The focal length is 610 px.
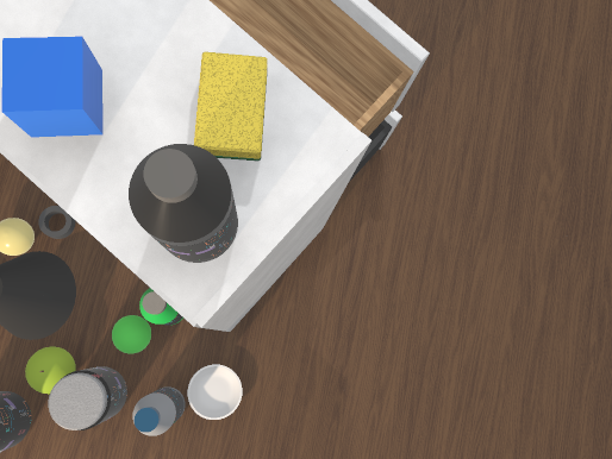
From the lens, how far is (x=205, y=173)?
390 millimetres

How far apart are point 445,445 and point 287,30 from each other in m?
0.655

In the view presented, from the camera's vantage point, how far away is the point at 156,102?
20.99 inches

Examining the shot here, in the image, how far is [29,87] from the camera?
0.467 metres

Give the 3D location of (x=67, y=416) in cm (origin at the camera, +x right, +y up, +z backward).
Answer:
(-30.9, -24.2, -78.7)

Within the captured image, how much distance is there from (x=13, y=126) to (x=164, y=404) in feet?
1.392

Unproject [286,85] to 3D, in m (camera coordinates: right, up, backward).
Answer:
(-0.017, 0.129, -0.544)

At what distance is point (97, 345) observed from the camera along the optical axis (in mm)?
926

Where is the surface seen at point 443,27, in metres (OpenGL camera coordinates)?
(0.238, 0.350, -1.058)

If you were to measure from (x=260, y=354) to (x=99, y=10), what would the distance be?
0.566 meters

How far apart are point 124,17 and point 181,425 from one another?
1.998ft

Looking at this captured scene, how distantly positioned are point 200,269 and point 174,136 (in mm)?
118

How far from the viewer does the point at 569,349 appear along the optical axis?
3.202 feet

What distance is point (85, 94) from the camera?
18.70 inches

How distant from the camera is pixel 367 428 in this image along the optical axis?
93.2 cm

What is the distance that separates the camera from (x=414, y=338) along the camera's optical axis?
96.1 cm

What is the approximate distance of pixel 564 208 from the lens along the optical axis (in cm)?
101.7
